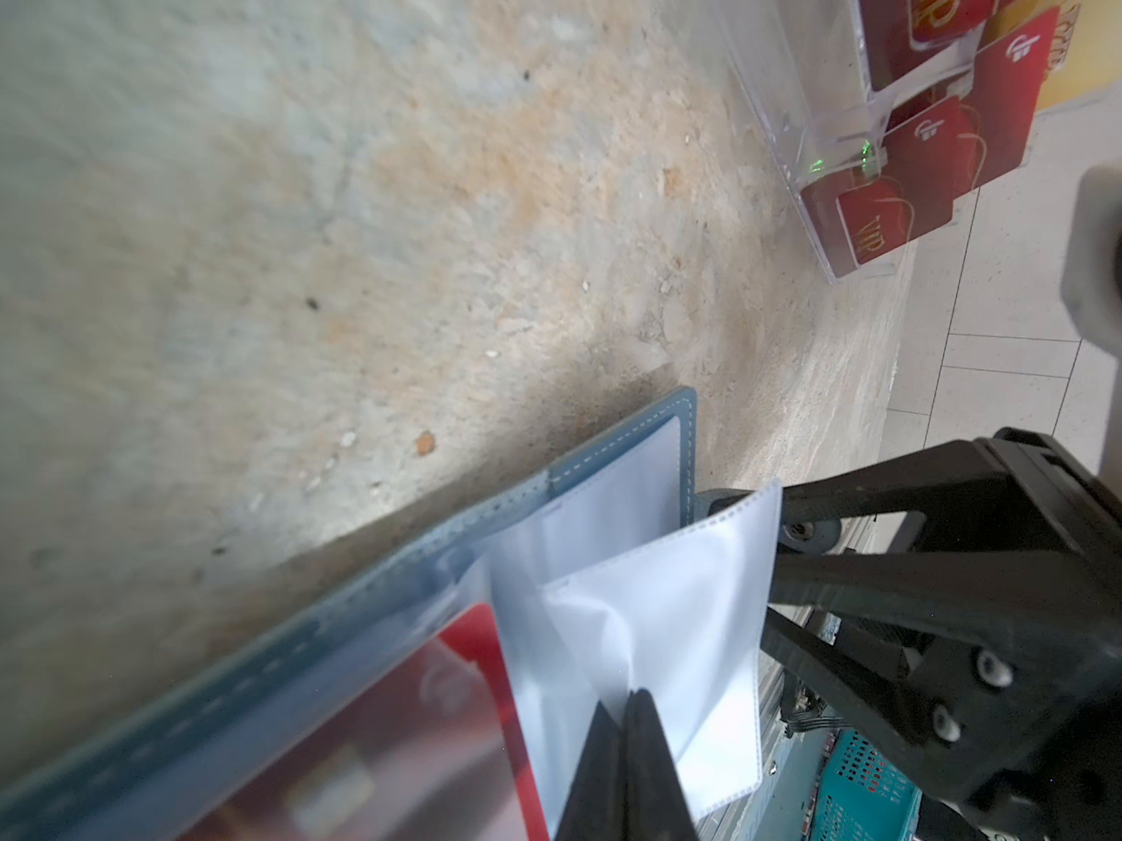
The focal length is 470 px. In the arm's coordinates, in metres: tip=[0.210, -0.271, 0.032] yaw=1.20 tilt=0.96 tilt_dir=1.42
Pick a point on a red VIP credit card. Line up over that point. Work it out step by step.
Red VIP credit card: at (416, 766)
Going straight down, the gripper lands at: (581, 697)
Gap right in the image ≈ -0.033 m
Gap up in the image ≈ 0.008 m (measured in the arm's xy plane; from this camera angle, the point appears below the landing spot)
Image right, in the arm's axes = (cos(yaw), sin(yaw)) = (cos(1.20), sin(1.20)) = (0.362, 0.932)
Image up, in the arm's axes = (-sin(yaw), cos(yaw)) = (-0.932, 0.362)
Move = gap right × image right + gap up × image up = -0.033 × (0.362, 0.932) + 0.008 × (-0.932, 0.362) = (-0.019, -0.028) m
Target = tip + move = (0.210, -0.271) + (-0.019, -0.028) = (0.191, -0.299) m
Distance to move = √((-0.019)² + (-0.028)²) = 0.034 m
Lined up before moving (within 0.02 m)? 0.034 ≥ 0.02, so no
